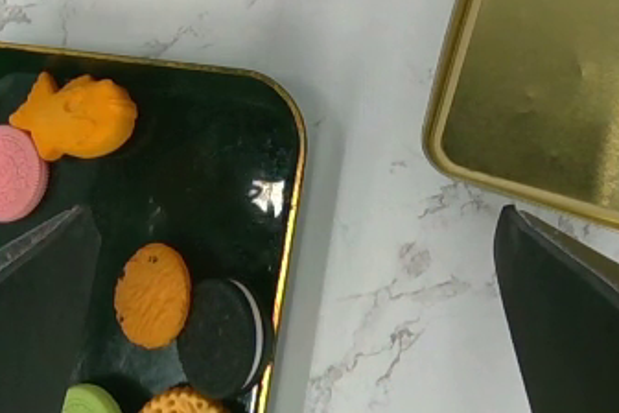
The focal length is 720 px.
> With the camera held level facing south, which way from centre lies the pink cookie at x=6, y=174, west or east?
East
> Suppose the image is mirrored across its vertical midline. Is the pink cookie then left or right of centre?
Right
